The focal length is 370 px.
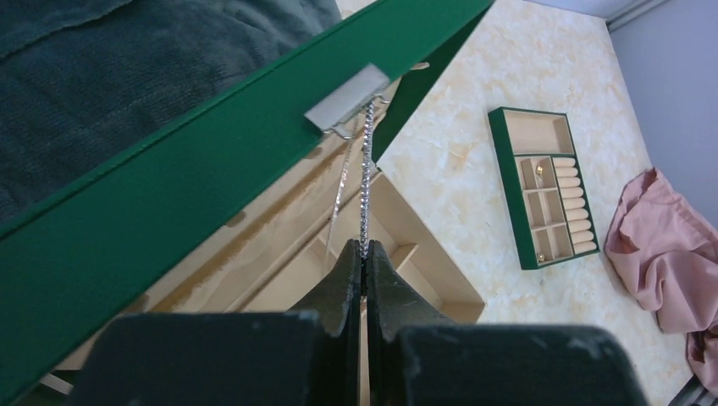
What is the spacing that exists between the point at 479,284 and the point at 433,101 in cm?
22.8

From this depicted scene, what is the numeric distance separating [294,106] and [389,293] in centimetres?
5.8

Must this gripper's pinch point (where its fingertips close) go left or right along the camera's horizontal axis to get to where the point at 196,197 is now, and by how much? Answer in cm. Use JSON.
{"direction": "left", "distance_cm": 4.0}

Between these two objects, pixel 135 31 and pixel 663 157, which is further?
pixel 663 157

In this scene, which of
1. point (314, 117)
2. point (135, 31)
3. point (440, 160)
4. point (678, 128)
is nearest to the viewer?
point (314, 117)

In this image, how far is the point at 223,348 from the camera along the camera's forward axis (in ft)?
0.105

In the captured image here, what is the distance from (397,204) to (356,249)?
19.9cm

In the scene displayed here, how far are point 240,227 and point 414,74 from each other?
0.137 m

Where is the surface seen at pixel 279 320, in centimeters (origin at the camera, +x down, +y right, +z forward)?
(1.1, -0.8, 3.4)

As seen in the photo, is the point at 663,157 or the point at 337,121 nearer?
the point at 337,121

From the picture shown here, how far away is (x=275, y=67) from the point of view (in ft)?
0.351

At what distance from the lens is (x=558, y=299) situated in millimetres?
498

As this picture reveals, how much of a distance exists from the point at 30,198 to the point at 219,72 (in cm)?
12.9

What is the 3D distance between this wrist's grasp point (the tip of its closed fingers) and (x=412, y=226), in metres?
0.190

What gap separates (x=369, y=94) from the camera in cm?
11.1

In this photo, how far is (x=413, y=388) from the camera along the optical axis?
0.031m

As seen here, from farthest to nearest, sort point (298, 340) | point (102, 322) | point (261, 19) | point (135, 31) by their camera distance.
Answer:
point (261, 19), point (135, 31), point (102, 322), point (298, 340)

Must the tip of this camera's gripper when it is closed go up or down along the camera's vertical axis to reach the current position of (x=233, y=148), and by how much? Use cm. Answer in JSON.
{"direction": "up", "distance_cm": 3.3}

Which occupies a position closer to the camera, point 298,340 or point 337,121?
point 298,340

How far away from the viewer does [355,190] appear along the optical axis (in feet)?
0.975

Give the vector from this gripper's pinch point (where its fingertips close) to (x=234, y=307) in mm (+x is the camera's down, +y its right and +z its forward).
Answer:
(48, -84, 85)

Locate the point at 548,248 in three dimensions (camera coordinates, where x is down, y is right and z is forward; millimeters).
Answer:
(60, 244, 485)

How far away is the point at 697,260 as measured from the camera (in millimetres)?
620

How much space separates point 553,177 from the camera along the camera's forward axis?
1.687 ft

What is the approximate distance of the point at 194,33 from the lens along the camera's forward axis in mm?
250

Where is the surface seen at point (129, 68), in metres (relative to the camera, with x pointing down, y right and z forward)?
(-0.080, -0.140, 0.214)

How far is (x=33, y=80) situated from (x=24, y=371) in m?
0.200
